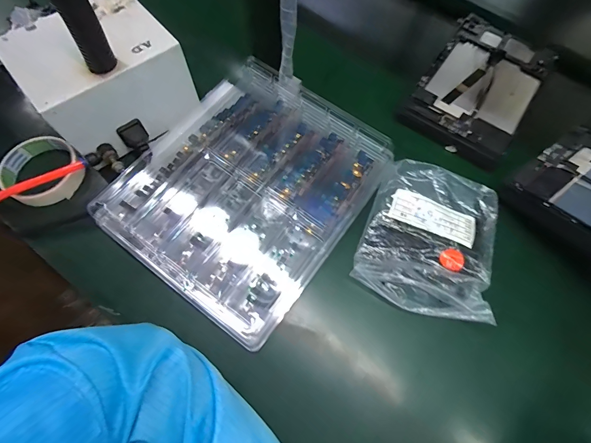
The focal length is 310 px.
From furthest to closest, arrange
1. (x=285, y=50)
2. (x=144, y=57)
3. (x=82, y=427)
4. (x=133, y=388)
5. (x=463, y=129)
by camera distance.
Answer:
(x=463, y=129) → (x=285, y=50) → (x=144, y=57) → (x=133, y=388) → (x=82, y=427)

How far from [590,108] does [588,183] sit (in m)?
0.145

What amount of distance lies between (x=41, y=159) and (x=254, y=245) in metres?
0.307

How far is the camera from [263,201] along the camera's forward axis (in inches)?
13.33

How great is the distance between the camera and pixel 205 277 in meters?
0.323

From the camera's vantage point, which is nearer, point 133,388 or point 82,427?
point 82,427

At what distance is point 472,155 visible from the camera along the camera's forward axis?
1.349 ft

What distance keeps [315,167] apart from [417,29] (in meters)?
0.771

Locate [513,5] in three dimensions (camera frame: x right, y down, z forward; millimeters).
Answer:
(633, -626, 901)

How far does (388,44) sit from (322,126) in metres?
0.633

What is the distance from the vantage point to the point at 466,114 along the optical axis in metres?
0.416

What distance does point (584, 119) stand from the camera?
0.398 m

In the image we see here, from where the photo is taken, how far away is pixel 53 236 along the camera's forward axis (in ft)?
1.120

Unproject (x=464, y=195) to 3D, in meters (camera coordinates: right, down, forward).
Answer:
(0.201, -0.030, 0.369)

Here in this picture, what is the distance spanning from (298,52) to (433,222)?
0.604 meters

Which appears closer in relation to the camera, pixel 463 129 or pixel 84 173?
pixel 84 173

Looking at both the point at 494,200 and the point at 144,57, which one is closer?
the point at 144,57

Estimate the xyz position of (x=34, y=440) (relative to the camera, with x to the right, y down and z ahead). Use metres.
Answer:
(-0.148, 0.124, 0.176)

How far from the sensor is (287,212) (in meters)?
0.337

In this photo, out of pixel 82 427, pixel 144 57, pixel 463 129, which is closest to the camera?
pixel 82 427

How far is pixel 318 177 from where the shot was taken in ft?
1.188

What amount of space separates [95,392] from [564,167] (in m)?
0.510

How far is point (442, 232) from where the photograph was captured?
35.1 cm
